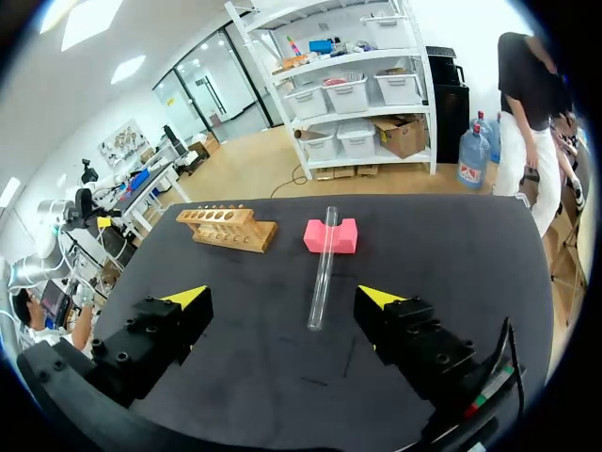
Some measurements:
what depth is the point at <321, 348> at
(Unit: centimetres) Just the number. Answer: 22
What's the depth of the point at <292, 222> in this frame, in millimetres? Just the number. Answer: 408
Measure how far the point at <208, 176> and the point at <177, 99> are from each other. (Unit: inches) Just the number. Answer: 103
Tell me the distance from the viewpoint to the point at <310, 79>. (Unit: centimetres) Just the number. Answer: 150
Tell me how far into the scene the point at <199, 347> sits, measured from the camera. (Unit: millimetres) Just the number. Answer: 272
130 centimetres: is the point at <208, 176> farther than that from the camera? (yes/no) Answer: Yes
